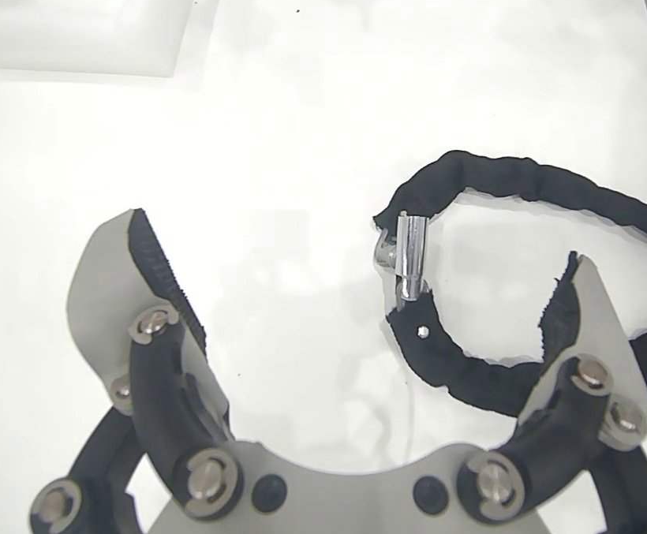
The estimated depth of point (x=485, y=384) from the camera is 21.6 cm.
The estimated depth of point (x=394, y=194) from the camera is 25.3 cm.
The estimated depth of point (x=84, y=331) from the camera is 9.0 cm.
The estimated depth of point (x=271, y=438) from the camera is 24.1 cm.
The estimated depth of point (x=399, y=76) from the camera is 27.8 cm.
